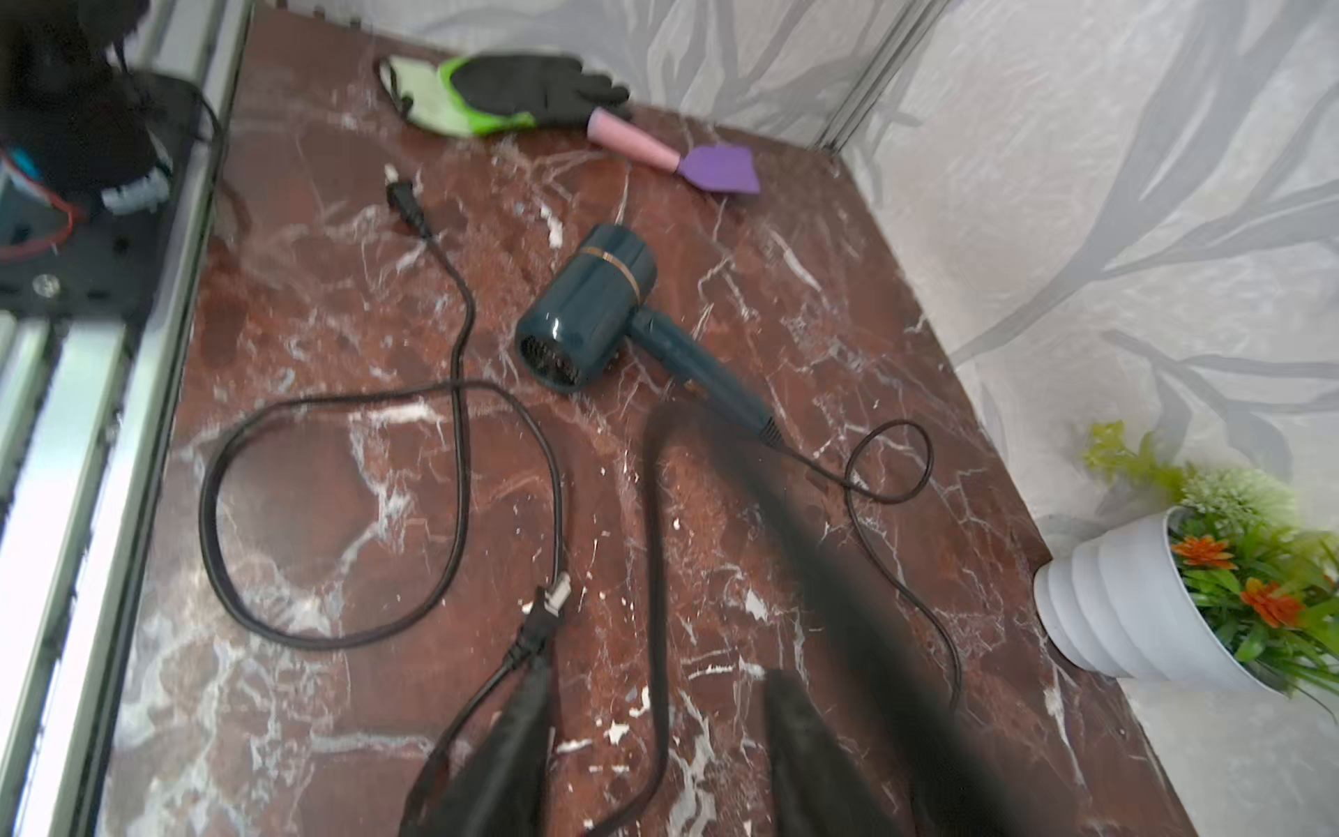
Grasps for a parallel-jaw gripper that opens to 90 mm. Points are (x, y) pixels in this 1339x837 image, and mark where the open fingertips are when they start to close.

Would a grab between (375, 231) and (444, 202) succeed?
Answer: Yes

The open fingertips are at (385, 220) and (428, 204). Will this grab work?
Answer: Yes

